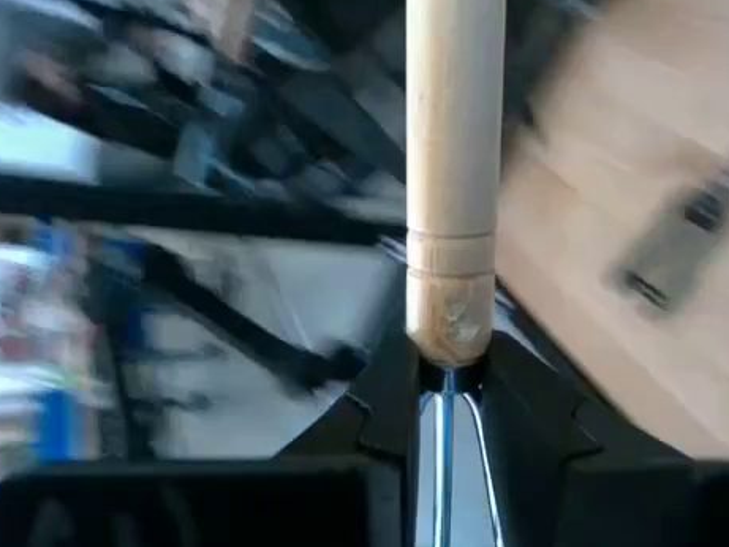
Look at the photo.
**Taking 10 cm as the threshold, is point (x=475, y=45) beyond it from the camera? Return JSON.**
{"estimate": false}

**Give me the depth of point (x=587, y=241). Give it in centimetres. Return JSON.**
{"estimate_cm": 51.0}

**Distance of point (x=554, y=22) from camera < 100 cm? Return JSON.**
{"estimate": true}

